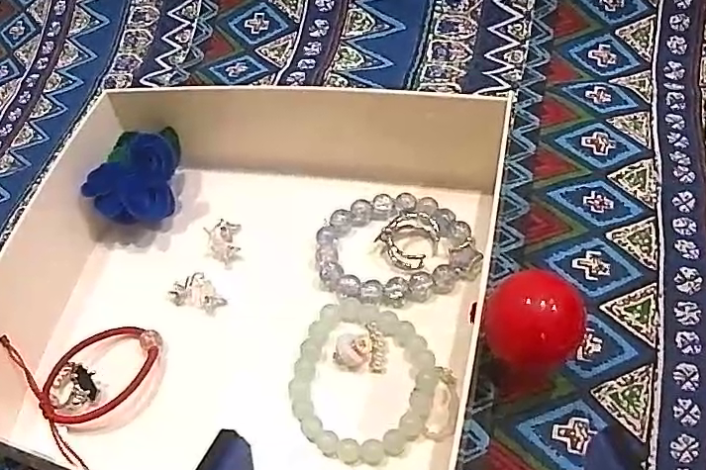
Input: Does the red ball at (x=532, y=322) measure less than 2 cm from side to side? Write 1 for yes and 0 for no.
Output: 0
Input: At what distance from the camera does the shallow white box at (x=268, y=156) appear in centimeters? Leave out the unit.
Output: 27.9
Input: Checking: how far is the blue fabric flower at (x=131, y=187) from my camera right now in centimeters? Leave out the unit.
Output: 25.2
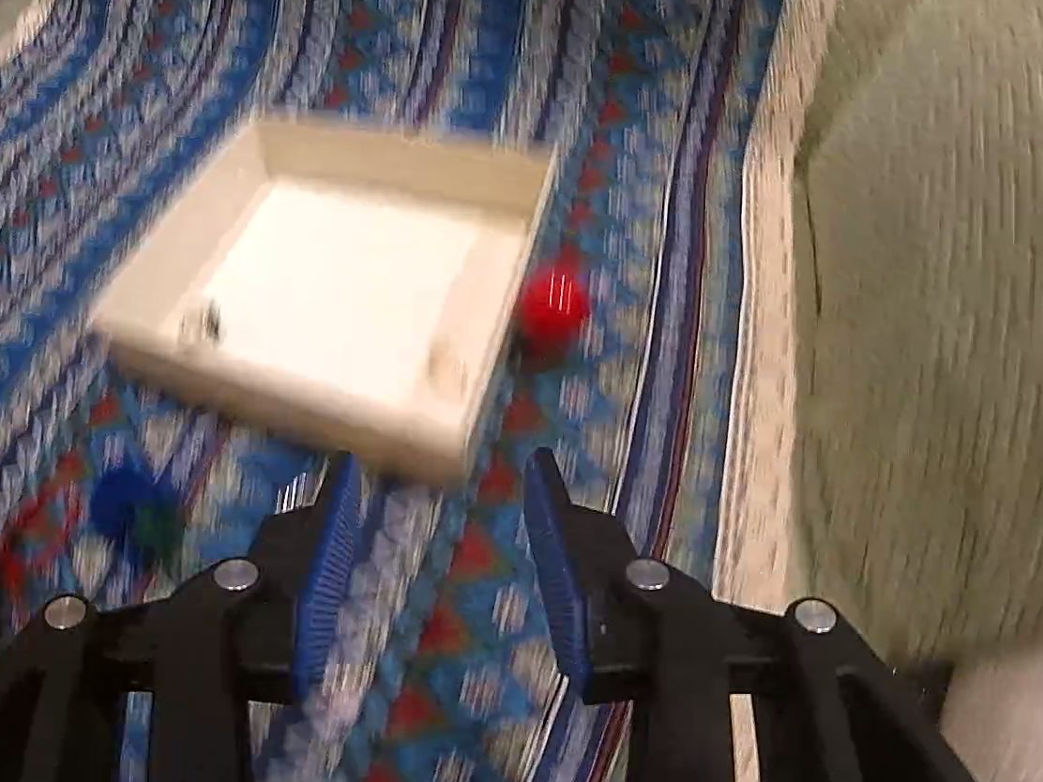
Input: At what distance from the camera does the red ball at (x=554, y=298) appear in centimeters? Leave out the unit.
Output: 25.6
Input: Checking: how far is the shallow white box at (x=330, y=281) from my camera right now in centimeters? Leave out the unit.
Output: 32.2
